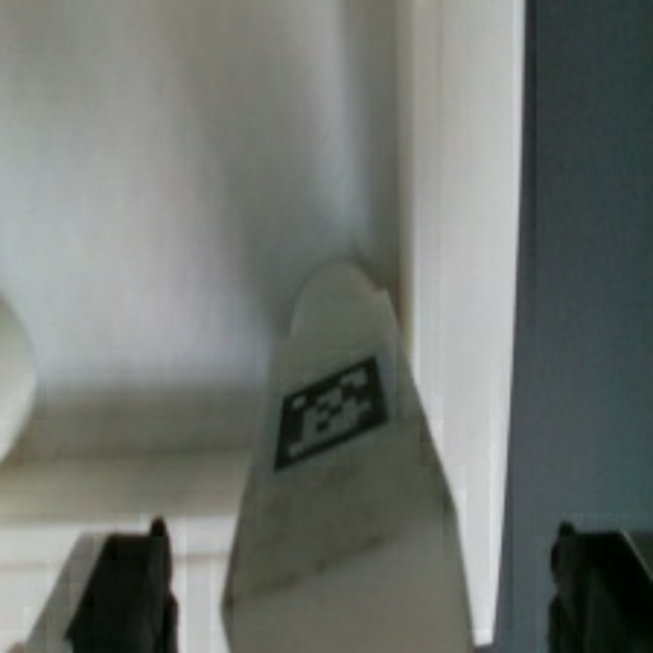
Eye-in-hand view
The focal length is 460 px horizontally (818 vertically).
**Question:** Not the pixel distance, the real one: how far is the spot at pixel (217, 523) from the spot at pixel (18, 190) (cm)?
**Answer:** Around 9cm, point to point.

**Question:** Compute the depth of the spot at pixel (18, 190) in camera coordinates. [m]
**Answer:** 0.14m.

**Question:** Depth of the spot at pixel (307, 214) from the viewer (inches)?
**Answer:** About 6in.

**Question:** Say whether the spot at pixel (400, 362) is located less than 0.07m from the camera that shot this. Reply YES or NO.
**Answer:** NO.

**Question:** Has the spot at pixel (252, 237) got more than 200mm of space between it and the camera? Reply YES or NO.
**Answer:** NO.

